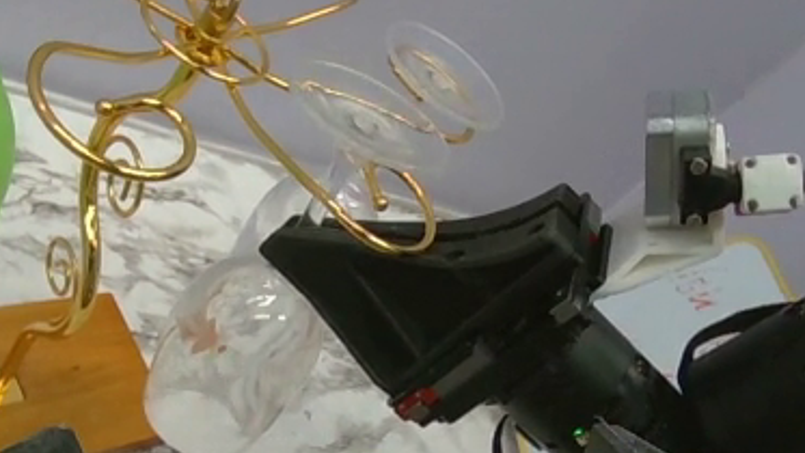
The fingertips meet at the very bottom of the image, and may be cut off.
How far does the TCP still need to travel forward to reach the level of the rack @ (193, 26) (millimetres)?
approximately 234 millimetres
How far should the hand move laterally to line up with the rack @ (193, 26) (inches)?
2.6 inches left
